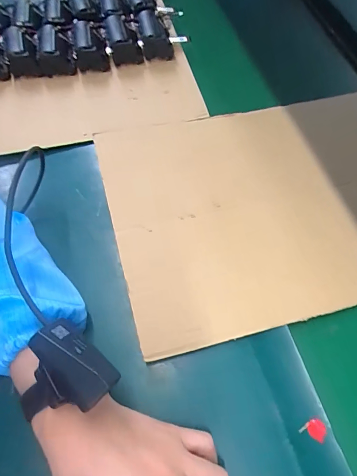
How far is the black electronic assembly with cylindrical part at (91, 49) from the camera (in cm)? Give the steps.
Edges: (84, 20), (95, 71)
True size: about 7.9 cm
Apparent size = sqrt((95 - 84)^2 + (71 - 20)^2) = 52 px
Focal length: about 340 px
Depth = focal length * true size / apparent size = 340 * 7.9 / 52 = 51.7 cm
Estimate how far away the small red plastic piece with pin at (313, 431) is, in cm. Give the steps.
Edges: (300, 428), (324, 440)
True size: about 2.5 cm
Apparent size = sqrt((324 - 300)^2 + (440 - 428)^2) = 27 px
Depth = focal length * true size / apparent size = 340 * 2.5 / 27 = 31.5 cm
